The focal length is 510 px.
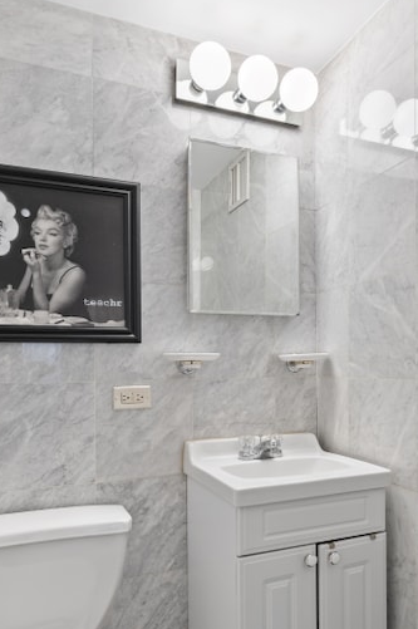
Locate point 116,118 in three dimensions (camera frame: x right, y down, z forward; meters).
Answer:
(-0.30, -0.65, 1.83)

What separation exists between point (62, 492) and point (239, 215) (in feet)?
3.73

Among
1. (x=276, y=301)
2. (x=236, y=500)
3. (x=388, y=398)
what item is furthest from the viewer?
(x=276, y=301)

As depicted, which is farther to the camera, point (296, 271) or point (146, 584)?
point (296, 271)

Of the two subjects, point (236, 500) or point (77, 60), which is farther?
point (77, 60)

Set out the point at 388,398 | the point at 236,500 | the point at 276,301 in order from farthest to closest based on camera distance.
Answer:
the point at 276,301, the point at 388,398, the point at 236,500

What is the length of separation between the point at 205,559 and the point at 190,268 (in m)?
0.97

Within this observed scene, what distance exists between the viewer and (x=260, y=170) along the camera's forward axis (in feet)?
6.53

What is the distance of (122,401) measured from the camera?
1.72 meters

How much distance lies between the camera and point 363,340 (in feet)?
5.74

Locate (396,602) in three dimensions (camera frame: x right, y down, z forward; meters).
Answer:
(0.59, 0.90, 1.49)

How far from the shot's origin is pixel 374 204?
173 cm

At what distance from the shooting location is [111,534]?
4.74ft

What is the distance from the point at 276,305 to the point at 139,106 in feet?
2.75

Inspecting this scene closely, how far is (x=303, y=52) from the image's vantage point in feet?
6.60

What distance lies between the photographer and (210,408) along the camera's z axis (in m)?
1.83

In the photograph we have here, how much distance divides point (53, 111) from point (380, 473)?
154 centimetres

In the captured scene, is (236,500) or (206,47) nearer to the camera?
(236,500)

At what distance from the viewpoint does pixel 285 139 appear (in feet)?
6.80

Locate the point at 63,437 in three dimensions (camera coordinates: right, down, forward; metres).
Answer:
(-0.46, 0.40, 1.65)

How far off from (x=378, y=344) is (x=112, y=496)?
102 cm

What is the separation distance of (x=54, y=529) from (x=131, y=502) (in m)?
0.35

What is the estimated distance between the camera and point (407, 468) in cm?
149
